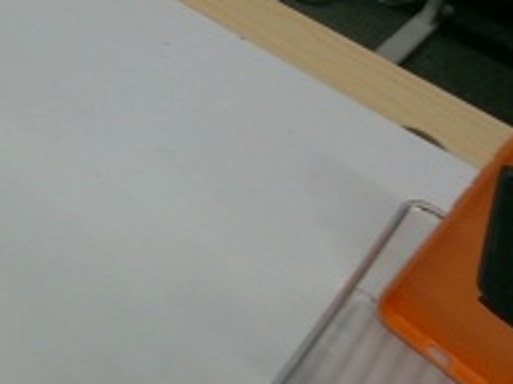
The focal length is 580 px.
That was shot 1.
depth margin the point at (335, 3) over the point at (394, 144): 51.5 inches.
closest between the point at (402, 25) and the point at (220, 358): The point at (220, 358).
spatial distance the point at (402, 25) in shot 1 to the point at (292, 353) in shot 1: 62.2 inches.
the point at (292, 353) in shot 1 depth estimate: 11.5 inches.
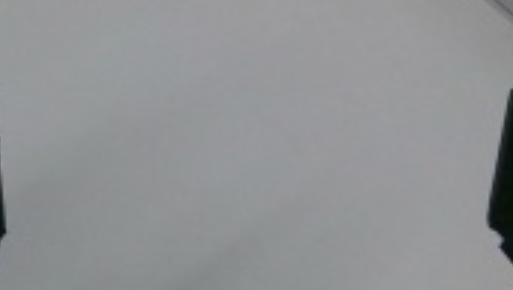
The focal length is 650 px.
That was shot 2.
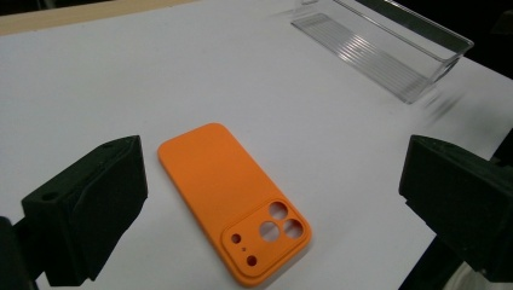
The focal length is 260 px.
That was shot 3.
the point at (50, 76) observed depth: 11.9 inches.
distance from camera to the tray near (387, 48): 15.8 inches.
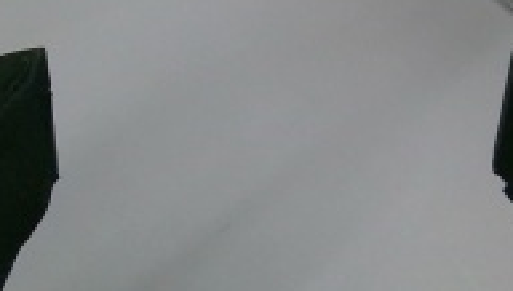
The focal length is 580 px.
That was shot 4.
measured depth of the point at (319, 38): 11.7 inches.
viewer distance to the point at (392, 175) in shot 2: 10.0 inches.
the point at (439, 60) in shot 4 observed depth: 12.2 inches.
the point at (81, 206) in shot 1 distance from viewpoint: 12.2 inches.
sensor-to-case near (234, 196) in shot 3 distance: 9.0 inches.
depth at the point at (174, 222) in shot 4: 9.1 inches.
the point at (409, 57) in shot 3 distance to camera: 14.2 inches.
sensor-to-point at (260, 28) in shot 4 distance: 11.5 inches.
